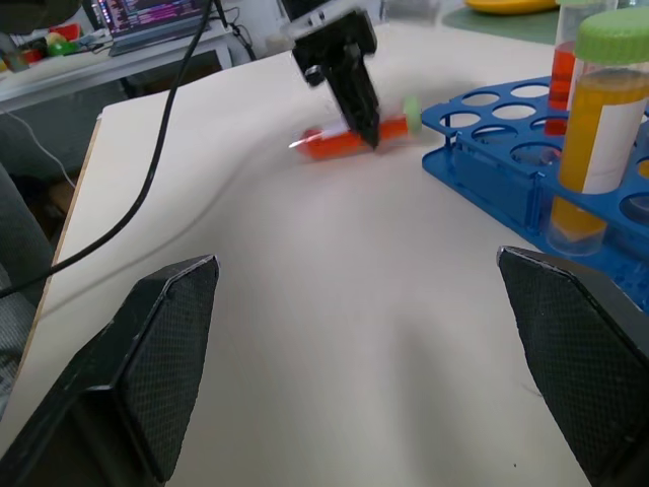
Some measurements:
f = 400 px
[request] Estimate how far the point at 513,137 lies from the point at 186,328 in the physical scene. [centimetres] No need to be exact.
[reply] 24
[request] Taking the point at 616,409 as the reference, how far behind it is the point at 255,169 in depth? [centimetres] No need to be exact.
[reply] 31
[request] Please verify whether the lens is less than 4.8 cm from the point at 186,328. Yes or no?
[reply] no
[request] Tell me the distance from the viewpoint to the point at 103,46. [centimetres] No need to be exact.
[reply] 128
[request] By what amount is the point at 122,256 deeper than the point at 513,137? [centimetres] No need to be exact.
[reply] 6
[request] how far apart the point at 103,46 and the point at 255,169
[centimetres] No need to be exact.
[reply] 125
